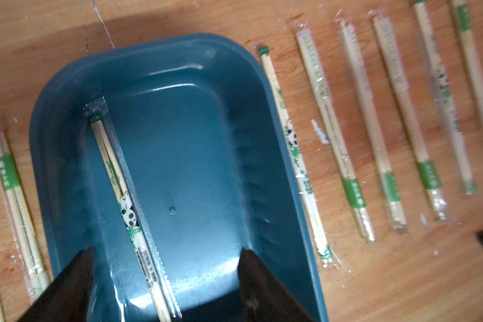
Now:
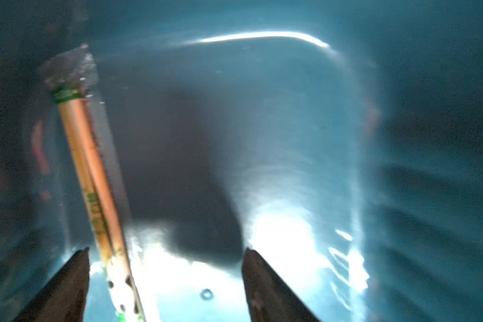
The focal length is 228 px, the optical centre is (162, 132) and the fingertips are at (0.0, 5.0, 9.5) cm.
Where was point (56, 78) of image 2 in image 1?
[91, 111]
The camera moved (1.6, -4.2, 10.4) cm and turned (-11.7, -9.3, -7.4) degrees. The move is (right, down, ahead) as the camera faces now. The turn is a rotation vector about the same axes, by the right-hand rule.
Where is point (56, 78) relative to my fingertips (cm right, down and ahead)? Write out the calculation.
Same point in image 1: (91, 111)
Lens distortion: small
Without the rotation = (91, 111) rotated by (11.7, 9.3, 7.4) degrees = (134, 57)
Disparity in x = 134 - 56 = 78 px
Pixels from centre = 134 - 162 = -28 px
Depth = (focal length * move right - pixels from centre * move ahead) / disparity = (228 * 1.6 - (-28) * 10.4) / 78 = (364.8 - (-291.2)) / 78 = 656 / 78 = 8.4 cm
Right of the camera = (x - centre x) * depth / focal length = (56 - 162) * 8.4 / 228 = -3.9 cm
Down from the camera = (y - centre y) * depth / focal length = (78 - 132) * 8.4 / 228 = -2.0 cm
Offset = (right, down, depth) - fingertips = (-3.9, -2.0, 8.4) - (0.0, 5.0, 9.5) = (-3.9, -7.0, -1.1) cm
Is that point where the fingertips would close? no
